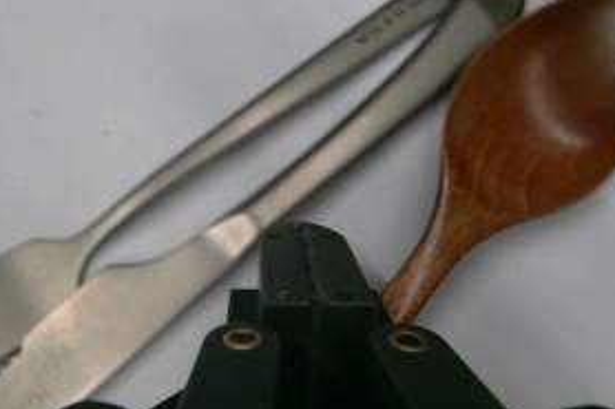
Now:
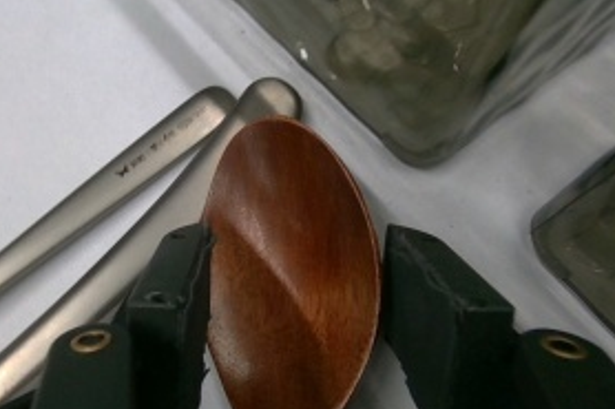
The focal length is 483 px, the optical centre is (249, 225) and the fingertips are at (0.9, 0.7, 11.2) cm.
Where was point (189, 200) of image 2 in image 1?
[435, 63]
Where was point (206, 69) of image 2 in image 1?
out of view
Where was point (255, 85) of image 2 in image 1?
out of view
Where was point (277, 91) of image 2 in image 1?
out of view
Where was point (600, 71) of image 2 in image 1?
out of view
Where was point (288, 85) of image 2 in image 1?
out of view
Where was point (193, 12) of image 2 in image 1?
out of view
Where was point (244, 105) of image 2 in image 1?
out of view
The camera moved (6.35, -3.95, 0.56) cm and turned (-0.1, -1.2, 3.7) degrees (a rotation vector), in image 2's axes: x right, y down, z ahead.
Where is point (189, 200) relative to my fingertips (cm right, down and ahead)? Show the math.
Match in image 1: (435, 63)
Lens distortion: small
Without the rotation = (435, 63) rotated by (0.1, 1.2, -3.7) degrees = (436, 49)
Shift in x = 436 - 189 = 247 px
Pixels from centre = 436 - 249 = 187 px
Depth = (focal length * move right - pixels from centre * move ahead) / shift = (483 * 6.35 - 187 * 0.56) / 247 = (3067.05 - 104.72) / 247 = 2962.33 / 247 = 12.0 cm
Right of the camera = (x - centre x) * depth / focal length = (189 - 249) * 12.0 / 483 = -1.5 cm
Down from the camera = (y - centre y) * depth / focal length = (200 - 225) * 12.0 / 483 = -0.6 cm
From the fingertips = (right, down, depth) - fingertips = (-1.5, -0.6, 12.0) - (0.9, 0.7, 11.2) = (-2.4, -1.3, 0.8) cm
Between the fingers? maybe
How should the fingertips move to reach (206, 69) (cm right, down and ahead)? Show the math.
Match in image 1: out of view, so can't triangulate
Depth: about 13.9 cm
Right of the camera = (x - centre x) * depth / focal length = (206 - 249) * 13.9 / 483 = -1.2 cm
Down from the camera = (y - centre y) * depth / focal length = (69 - 225) * 13.9 / 483 = -4.5 cm
From the fingertips = (right, down, depth) - fingertips = (-1.2, -4.5, 13.9) - (0.9, 0.7, 11.2) = (-2.1, -5.2, 2.7) cm
Between the fingers? no
